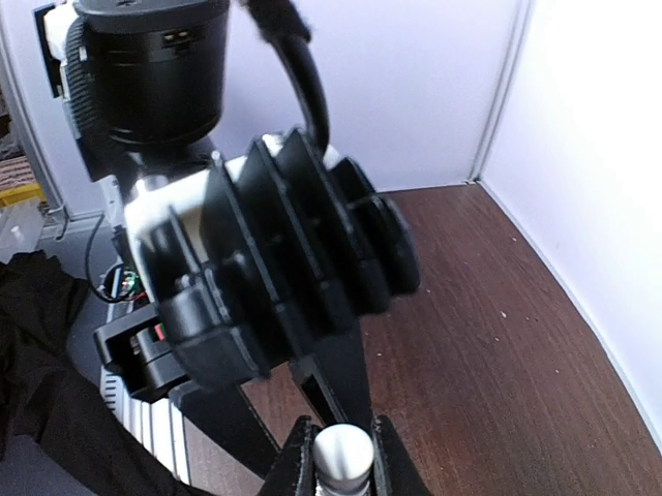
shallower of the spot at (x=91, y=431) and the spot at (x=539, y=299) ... The spot at (x=91, y=431).
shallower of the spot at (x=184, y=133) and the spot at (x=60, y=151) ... The spot at (x=184, y=133).
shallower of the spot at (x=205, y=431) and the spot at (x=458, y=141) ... The spot at (x=205, y=431).
